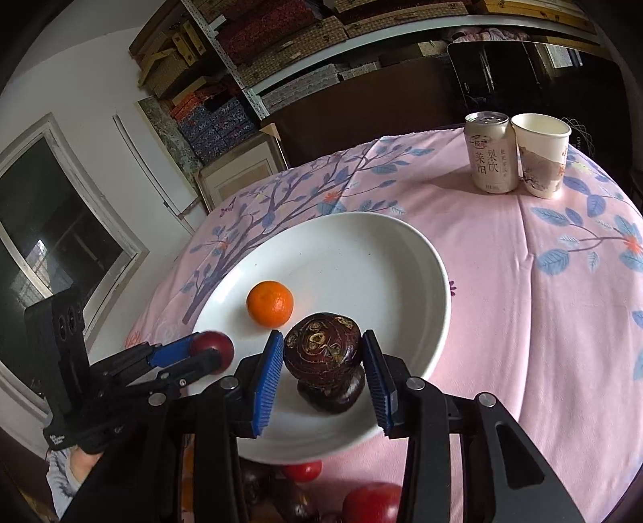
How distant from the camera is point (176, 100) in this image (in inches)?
41.95

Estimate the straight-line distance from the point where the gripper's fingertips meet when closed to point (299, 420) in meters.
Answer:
0.080

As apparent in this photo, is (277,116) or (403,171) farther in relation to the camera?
(277,116)

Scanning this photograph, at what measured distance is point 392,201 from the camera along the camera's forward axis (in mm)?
305

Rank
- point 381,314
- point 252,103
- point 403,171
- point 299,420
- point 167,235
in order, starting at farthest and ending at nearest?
point 167,235 > point 252,103 > point 403,171 > point 381,314 > point 299,420

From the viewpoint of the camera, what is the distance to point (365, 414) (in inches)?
5.33

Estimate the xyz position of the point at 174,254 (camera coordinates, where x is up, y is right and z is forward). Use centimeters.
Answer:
(11.9, -88.2, 127.5)

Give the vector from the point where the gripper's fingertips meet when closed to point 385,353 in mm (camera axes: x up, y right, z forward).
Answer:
(-21, 44, 41)

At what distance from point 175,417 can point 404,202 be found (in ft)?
1.018

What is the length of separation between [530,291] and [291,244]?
0.259 m

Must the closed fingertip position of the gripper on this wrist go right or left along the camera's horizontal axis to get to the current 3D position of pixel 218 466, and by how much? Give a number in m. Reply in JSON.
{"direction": "left", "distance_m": 0.025}

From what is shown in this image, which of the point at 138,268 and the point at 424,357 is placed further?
the point at 138,268

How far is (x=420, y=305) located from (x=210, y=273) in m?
0.356

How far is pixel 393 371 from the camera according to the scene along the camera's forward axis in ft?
0.276

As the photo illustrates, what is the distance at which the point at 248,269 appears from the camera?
0.983ft

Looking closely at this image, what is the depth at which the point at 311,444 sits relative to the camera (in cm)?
12.9

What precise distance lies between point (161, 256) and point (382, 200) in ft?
4.408

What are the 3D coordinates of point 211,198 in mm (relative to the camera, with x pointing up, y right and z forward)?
(471, -688, 1368)

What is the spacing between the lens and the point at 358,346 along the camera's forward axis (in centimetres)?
11.5

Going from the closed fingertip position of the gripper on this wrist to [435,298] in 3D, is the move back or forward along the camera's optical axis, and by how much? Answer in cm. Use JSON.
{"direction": "forward", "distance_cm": 2.9}

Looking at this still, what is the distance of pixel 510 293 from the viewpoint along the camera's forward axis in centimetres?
15.4

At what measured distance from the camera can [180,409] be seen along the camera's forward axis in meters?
0.065

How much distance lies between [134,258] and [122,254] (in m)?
0.080

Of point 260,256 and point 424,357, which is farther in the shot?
point 260,256

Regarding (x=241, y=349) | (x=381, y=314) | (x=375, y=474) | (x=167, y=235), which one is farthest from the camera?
(x=167, y=235)

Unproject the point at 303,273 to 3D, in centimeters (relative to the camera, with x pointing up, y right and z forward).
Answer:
(0.1, -2.2, 27.6)

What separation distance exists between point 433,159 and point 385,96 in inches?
28.58
